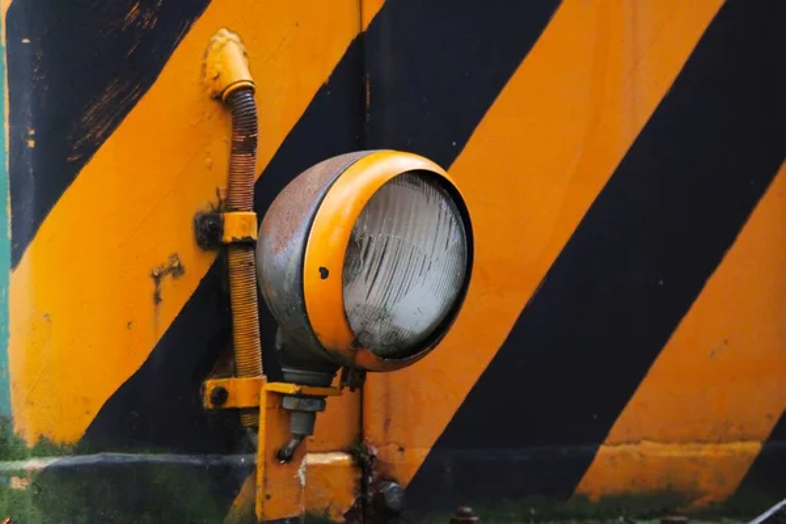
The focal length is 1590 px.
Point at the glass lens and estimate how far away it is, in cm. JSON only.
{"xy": [404, 265], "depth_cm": 148.3}
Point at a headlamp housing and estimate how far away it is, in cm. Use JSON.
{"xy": [364, 261], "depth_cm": 146.8}
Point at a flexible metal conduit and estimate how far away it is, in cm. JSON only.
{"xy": [244, 252], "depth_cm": 165.2}
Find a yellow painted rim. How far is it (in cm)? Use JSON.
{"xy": [337, 245], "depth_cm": 143.4}
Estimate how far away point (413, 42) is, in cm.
179.1
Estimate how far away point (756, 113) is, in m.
1.927
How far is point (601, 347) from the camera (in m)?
1.863
